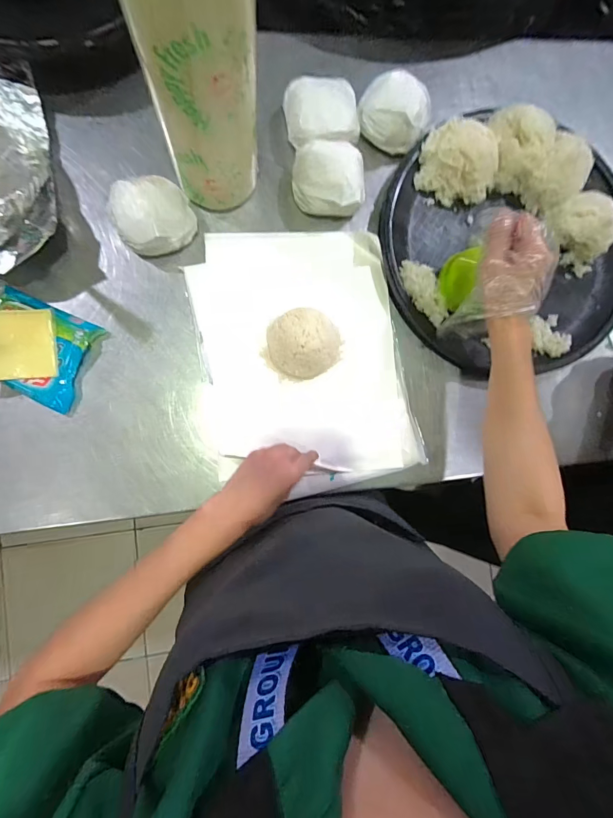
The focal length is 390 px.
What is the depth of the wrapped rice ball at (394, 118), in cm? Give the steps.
Opposite edges: (394, 69), (394, 156)
Physical span ~ 10.9 cm
Span in the image = 156 - 69 = 87 px
Distance = focal length * physical span / span in the image = 390 * 10.9 / 87 = 48.9 cm
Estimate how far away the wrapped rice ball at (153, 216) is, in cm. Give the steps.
Opposite edges: (111, 217), (197, 217)
Physical span ~ 10.0 cm
Span in the image = 197 - 111 = 86 px
Distance = focal length * physical span / span in the image = 390 * 10.0 / 86 = 45.3 cm
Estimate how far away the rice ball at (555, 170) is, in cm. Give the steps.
Opposite edges: (583, 138), (534, 215)
Physical span ~ 11.8 cm
Span in the image = sqrt((583 - 534)**2 + (215 - 138)**2) = 91 px
Distance = focal length * physical span / span in the image = 390 * 11.8 / 91 = 50.6 cm
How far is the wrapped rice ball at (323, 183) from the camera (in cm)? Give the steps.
Opposite edges: (328, 140), (328, 218)
Physical span ~ 9.5 cm
Span in the image = 218 - 140 = 78 px
Distance = focal length * physical span / span in the image = 390 * 9.5 / 78 = 47.5 cm
